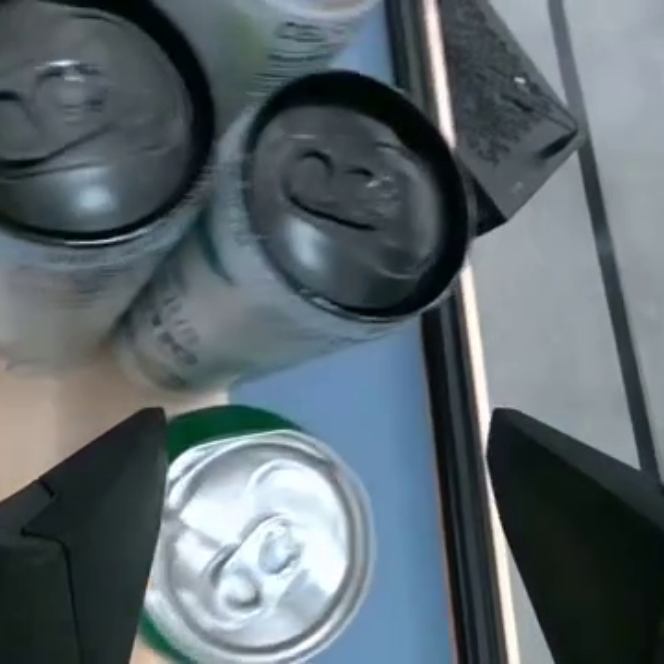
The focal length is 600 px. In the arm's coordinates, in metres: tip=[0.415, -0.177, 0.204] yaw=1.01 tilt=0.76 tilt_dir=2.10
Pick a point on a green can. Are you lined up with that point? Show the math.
Green can: at (255, 535)
Going straight down, the gripper lands at: (266, 454)
Offset right in the picture ≈ -0.003 m
Offset up in the picture ≈ -0.018 m
Picture right, in the arm's axes = (cos(yaw), sin(yaw)) = (cos(1.01), sin(1.01)) = (0.532, 0.847)
Picture up, in the arm's axes = (-sin(yaw), cos(yaw)) = (-0.847, 0.532)
Move = offset right · picture right + offset up · picture up = -0.003 · (0.532, 0.847) + (-0.018) · (-0.847, 0.532) = (0.014, -0.012) m
Goal = tip + move = (0.415, -0.177) + (0.014, -0.012) = (0.429, -0.189) m
Length of the move = √(0.014² + (-0.012)²) = 0.018 m
Lined up (within 0.02 m)? 0.018 < 0.02, so yes
